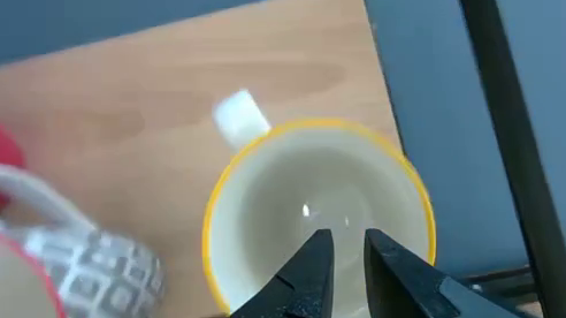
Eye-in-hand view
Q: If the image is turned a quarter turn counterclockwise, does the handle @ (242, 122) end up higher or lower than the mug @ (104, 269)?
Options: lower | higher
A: higher
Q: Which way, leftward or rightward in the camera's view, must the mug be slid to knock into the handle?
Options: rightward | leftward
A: rightward
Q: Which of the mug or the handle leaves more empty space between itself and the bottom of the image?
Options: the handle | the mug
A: the handle
